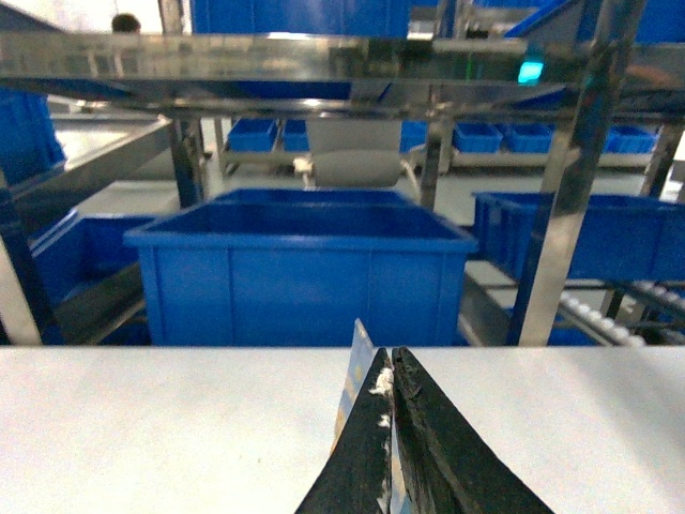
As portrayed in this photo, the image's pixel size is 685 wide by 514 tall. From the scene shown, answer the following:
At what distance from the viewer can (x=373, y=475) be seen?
0.064 metres

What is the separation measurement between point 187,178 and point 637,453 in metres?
1.110

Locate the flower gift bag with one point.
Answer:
[355,378]

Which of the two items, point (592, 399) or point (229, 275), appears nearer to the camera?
point (592, 399)

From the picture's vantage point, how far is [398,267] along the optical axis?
1.903 feet

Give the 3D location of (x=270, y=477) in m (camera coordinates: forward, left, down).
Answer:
(0.380, 0.074, 0.189)

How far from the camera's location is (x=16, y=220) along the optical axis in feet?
1.619

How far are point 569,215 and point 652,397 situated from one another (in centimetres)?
22.5

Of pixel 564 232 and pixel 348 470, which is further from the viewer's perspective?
pixel 564 232

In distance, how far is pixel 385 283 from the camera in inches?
23.12

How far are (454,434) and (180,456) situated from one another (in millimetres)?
395

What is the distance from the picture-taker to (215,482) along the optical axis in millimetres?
371

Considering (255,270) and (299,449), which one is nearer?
(299,449)

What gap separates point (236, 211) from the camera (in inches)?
35.06

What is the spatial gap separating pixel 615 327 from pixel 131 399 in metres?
0.736

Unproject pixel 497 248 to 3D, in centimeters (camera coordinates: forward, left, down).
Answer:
(105.8, -35.2, -3.8)

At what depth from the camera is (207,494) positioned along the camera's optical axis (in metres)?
0.359

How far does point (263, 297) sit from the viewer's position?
0.585 metres
